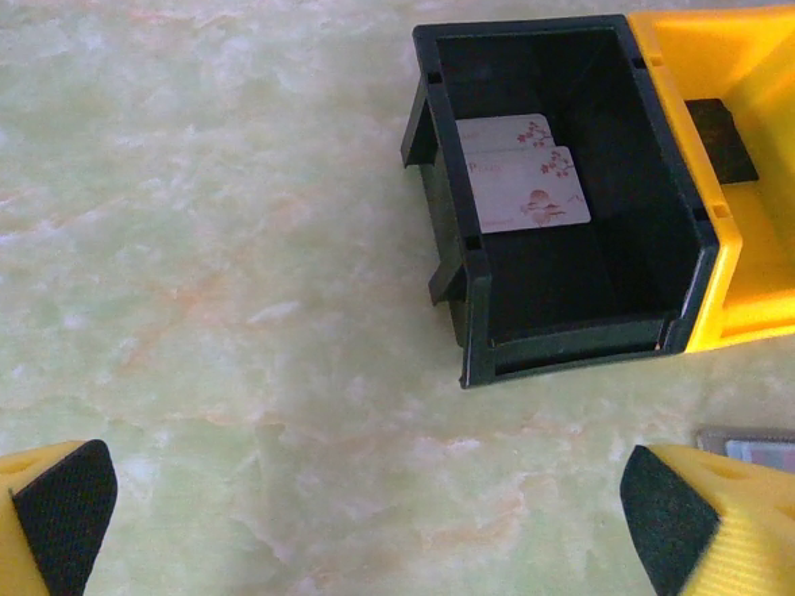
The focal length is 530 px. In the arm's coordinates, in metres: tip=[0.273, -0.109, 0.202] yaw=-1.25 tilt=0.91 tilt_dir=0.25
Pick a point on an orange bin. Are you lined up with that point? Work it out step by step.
Orange bin: at (741, 312)
Going straight down, the gripper lands at: (336, 473)
Error right in the picture ~ 0.204 m
Error up in the picture ~ 0.079 m
Picture right, in the arm's axes = (cos(yaw), sin(yaw)) = (cos(-1.25), sin(-1.25)) = (0.315, -0.949)
Picture up, in the arm's axes = (-sin(yaw), cos(yaw)) = (0.949, 0.315)
Move = error right * picture right + error up * picture up = 0.204 * (0.315, -0.949) + 0.079 * (0.949, 0.315) = (0.139, -0.169) m
Goal = tip + move = (0.273, -0.109) + (0.139, -0.169) = (0.412, -0.278) m
Length of the move = sqrt(0.139**2 + (-0.169)**2) = 0.219 m
Lined up (within 0.02 m)? 0.219 >= 0.02, so no
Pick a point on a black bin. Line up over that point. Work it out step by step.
Black bin: at (566, 339)
Going straight down, the gripper lands at: (336, 473)
Error right in the picture ~ 0.109 m
Error up in the picture ~ 0.062 m
Picture right, in the arm's axes = (cos(yaw), sin(yaw)) = (cos(-1.25), sin(-1.25)) = (0.315, -0.949)
Picture up, in the arm's axes = (-sin(yaw), cos(yaw)) = (0.949, 0.315)
Move = error right * picture right + error up * picture up = 0.109 * (0.315, -0.949) + 0.062 * (0.949, 0.315) = (0.093, -0.084) m
Goal = tip + move = (0.273, -0.109) + (0.093, -0.084) = (0.366, -0.193) m
Length of the move = sqrt(0.093**2 + (-0.084)**2) = 0.125 m
Lined up before the move (within 0.02 m)? 0.125 >= 0.02, so no
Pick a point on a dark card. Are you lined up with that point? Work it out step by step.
Dark card: at (721, 137)
Going straight down, the gripper lands at: (336, 473)
Error right in the picture ~ 0.247 m
Error up in the picture ~ 0.212 m
Picture right, in the arm's axes = (cos(yaw), sin(yaw)) = (cos(-1.25), sin(-1.25)) = (0.315, -0.949)
Picture up, in the arm's axes = (-sin(yaw), cos(yaw)) = (0.949, 0.315)
Move = error right * picture right + error up * picture up = 0.247 * (0.315, -0.949) + 0.212 * (0.949, 0.315) = (0.279, -0.168) m
Goal = tip + move = (0.273, -0.109) + (0.279, -0.168) = (0.552, -0.277) m
Length of the move = sqrt(0.279**2 + (-0.168)**2) = 0.326 m
Lined up (within 0.02 m)? 0.326 >= 0.02, so no
